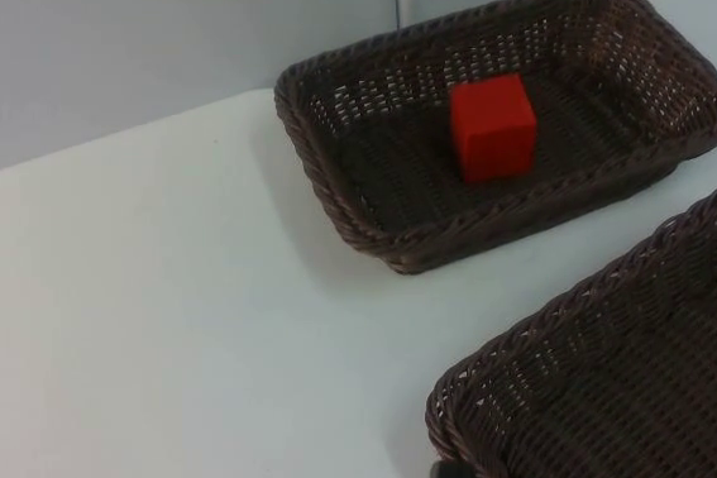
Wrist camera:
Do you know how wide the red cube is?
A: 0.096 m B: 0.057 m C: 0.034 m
B
